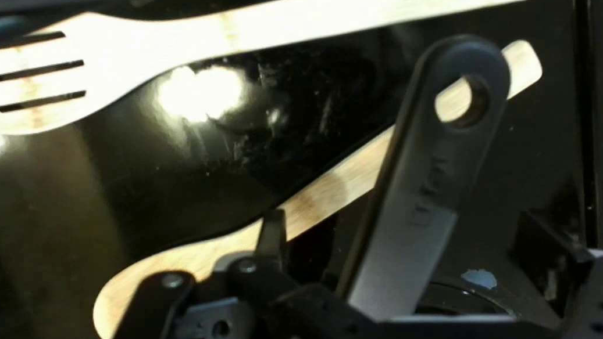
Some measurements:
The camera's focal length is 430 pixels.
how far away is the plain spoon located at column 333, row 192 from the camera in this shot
0.239 m, roughly.
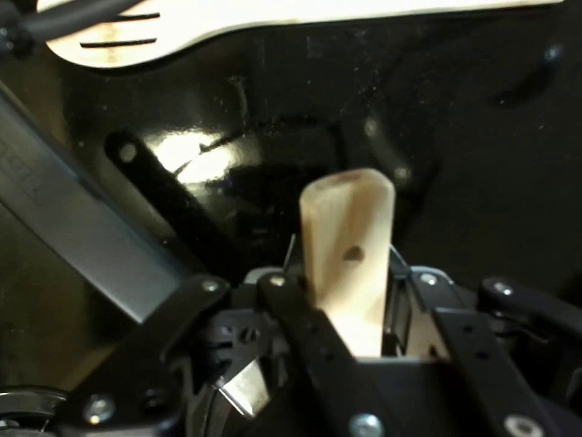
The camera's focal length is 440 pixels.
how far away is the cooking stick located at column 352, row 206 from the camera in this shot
0.135 m, roughly.
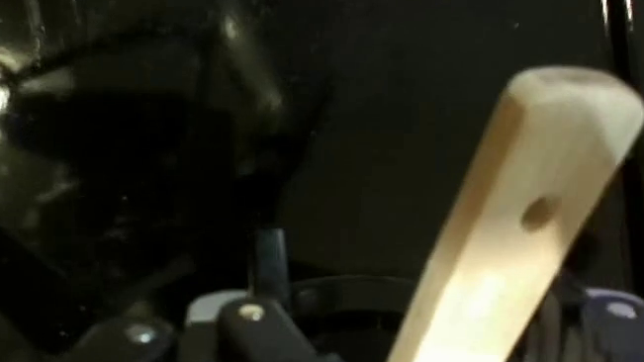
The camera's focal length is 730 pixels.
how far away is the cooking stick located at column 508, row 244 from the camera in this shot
0.137 m, roughly.
